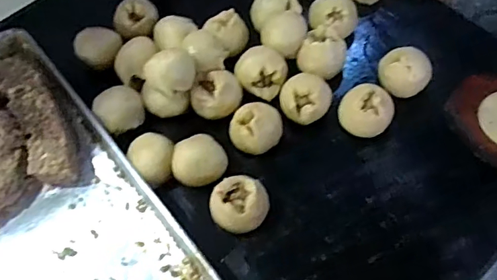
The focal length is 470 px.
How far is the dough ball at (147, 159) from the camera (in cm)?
69.5
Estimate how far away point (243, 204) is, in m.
0.624
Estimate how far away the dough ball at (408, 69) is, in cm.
73.1
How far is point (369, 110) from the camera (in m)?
0.671
